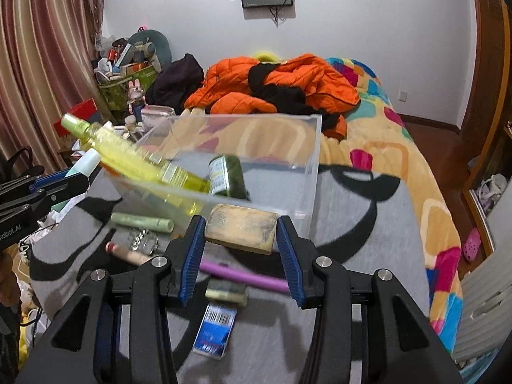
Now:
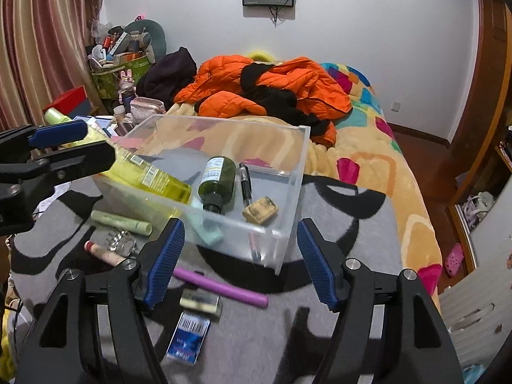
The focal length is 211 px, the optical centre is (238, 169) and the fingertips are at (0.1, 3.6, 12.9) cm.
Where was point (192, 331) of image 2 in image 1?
[219, 323]
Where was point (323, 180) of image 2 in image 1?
[338, 168]
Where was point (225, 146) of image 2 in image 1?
[239, 145]
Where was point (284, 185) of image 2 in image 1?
[300, 175]
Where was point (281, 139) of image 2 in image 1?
[293, 134]
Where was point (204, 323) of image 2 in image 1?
[230, 314]
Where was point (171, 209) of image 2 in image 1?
[191, 206]
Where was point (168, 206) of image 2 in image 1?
[189, 200]
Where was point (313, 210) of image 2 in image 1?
[331, 196]
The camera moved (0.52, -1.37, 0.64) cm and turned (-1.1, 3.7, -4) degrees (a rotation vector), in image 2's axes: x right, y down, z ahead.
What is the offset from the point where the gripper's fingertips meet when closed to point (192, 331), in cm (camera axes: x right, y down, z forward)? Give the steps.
Match in image 1: (219, 323)
Lens distortion: too large to triangulate
Depth by eye ≈ 14.3 cm
Right of the camera ≈ -4.1 cm
Down from the camera ≈ 14.3 cm
From the fingertips = (right, down, depth) − fingertips = (-4.1, 14.3, 14.3) − (0.1, 3.6, 12.9) = (-4.2, 10.7, 1.4) cm
Between the fingers? no
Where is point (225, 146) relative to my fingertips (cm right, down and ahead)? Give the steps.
Match in image 1: (239, 145)
Lens distortion: small
Corrected for the turn = (239, 145) rotated by (1.1, -3.7, 4) degrees = (227, 141)
Shift in y = 141 − 146 = -5 px, too small to triangulate
Depth by eye ≈ 31.4 cm
Right of the camera = (x − centre x) × depth / focal length = (225 − 238) × 31.4 / 211 = -1.9 cm
Down from the camera = (y − centre y) × depth / focal length = (146 − 169) × 31.4 / 211 = -3.4 cm
From the fingertips = (right, down, depth) − fingertips = (-1.9, -3.4, 31.4) − (0.1, 3.6, 12.9) = (-2.0, -7.0, 18.5) cm
Between the fingers? no
